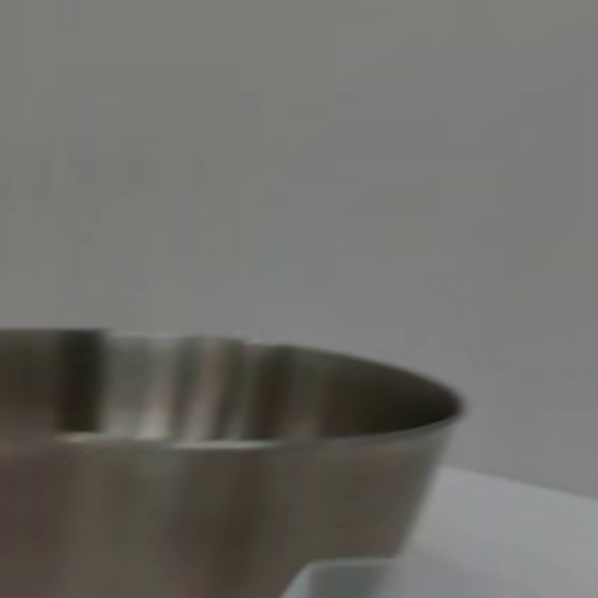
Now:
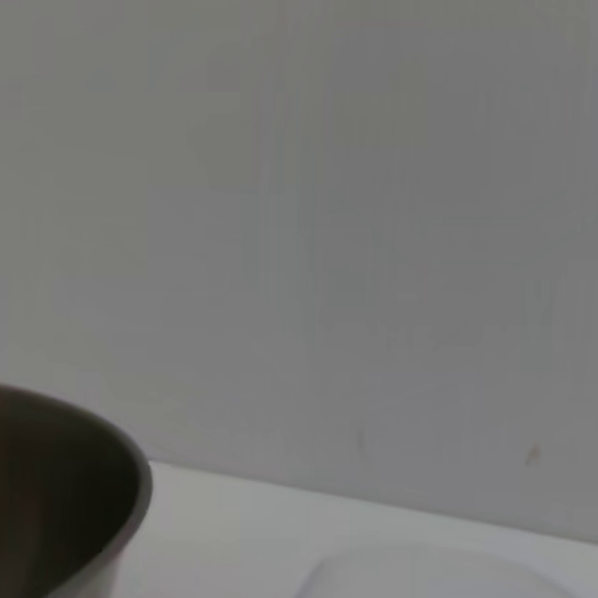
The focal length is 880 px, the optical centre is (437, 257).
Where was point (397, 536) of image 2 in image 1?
[574, 507]
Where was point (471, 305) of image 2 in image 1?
out of view
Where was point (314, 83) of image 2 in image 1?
[518, 174]
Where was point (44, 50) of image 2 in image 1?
[325, 149]
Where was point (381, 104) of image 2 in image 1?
[567, 189]
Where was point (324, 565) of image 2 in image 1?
[524, 517]
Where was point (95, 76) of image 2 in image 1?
[360, 168]
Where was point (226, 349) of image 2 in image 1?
[444, 366]
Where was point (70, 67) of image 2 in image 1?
[343, 161]
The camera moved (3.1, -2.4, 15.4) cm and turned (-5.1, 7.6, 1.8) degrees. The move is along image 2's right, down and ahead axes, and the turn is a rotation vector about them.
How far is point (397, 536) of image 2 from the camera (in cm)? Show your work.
In image 1: (574, 507)
Lens distortion: small
Corrected for the turn = (574, 507) rotated by (5.1, -7.6, -1.8) degrees = (461, 419)
Disparity in y = 419 − 536 = -117 px
Pixels from centre = 419 − 257 = 162 px
Depth = (focal length × move down − pixels from centre × move ahead) ÷ disparity = (880 × (-2.4) − 162 × 15.4) ÷ (-117) = (-2112 − 2494.8) ÷ (-117) = -4606.8 ÷ (-117) = 39.4 cm
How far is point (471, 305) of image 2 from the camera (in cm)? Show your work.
In image 1: out of view, so can't triangulate
Estimated depth ≈ 40.4 cm
